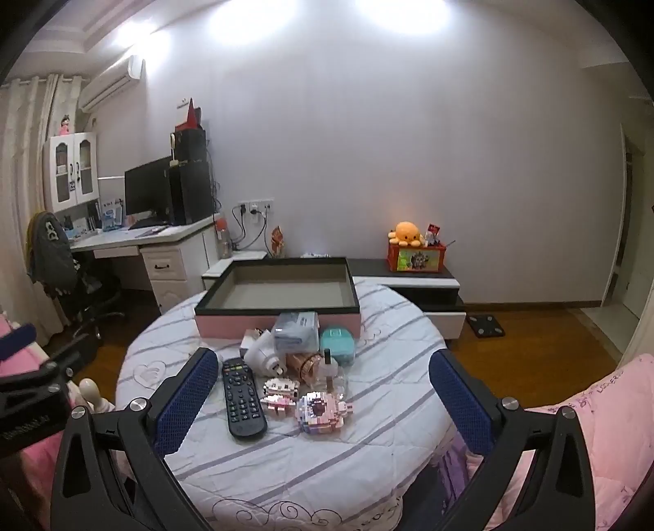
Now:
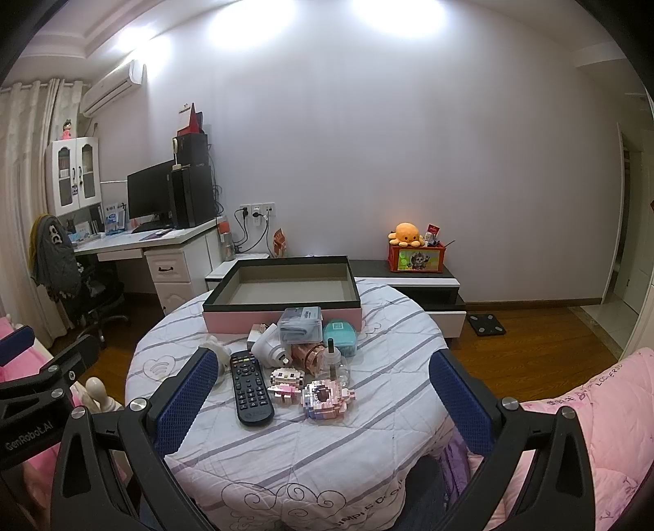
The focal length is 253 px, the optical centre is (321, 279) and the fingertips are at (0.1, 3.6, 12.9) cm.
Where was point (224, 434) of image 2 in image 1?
[215, 448]
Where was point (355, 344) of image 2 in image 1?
[353, 352]
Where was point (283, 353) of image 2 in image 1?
[277, 363]
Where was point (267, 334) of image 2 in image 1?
[261, 342]
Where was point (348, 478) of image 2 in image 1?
[344, 496]
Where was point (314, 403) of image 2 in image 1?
[309, 417]
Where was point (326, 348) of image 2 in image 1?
[322, 358]
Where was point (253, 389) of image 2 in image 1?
[245, 401]
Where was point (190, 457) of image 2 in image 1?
[180, 471]
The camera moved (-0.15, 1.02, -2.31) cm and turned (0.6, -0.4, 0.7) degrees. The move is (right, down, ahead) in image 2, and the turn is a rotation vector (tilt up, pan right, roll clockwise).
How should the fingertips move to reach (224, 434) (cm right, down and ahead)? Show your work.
Same point in image 1: (215, 448)
Lens distortion: too large to triangulate
Estimated depth ~ 24.2 cm
Right of the camera ~ -11.5 cm
Down from the camera ~ 18.3 cm
Offset = (right, down, depth) - fingertips = (-11.5, 18.3, 24.2) - (0.1, 3.6, 12.9) = (-11.6, 14.7, 11.3) cm
Between the fingers? no
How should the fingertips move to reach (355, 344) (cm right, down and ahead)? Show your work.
Same point in image 1: (353, 352)
Lens distortion: too large to triangulate
Estimated depth ~ 36.5 cm
Right of the camera ~ 5.0 cm
Down from the camera ~ 9.6 cm
Offset = (right, down, depth) - fingertips = (5.0, 9.6, 36.5) - (0.1, 3.6, 12.9) = (4.9, 6.0, 23.6) cm
Between the fingers? no
